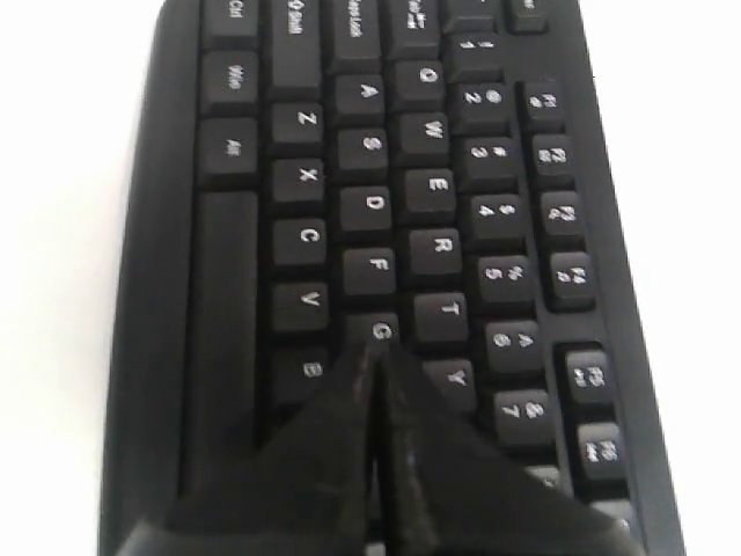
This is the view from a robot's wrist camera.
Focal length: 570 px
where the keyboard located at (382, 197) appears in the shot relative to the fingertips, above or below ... Above
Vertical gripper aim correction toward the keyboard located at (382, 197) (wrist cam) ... Up
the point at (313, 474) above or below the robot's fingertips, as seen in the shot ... Below
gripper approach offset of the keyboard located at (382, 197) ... 5.8 cm
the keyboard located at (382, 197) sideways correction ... Right 0.3 cm
